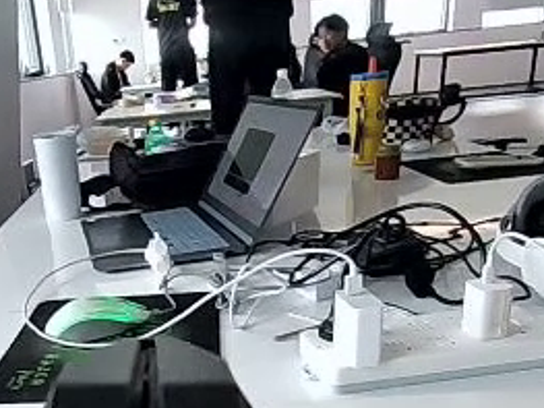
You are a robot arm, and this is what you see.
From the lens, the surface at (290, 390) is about 562 mm away.
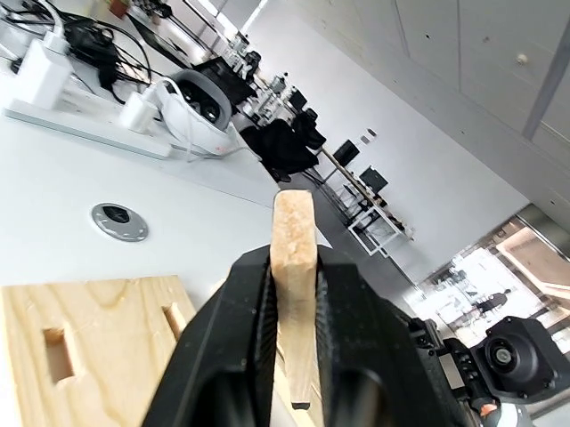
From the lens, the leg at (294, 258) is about 78 mm away.
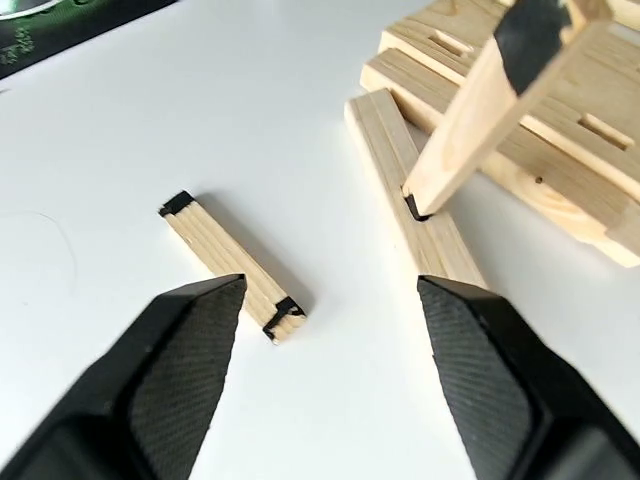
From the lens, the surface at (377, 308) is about 178 mm away.
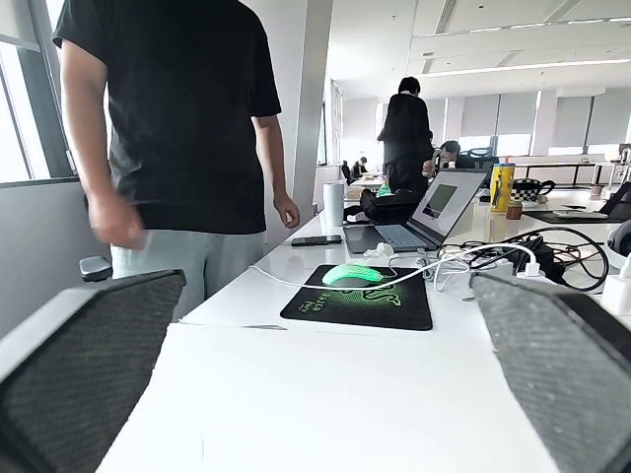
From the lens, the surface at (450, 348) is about 386 mm away.
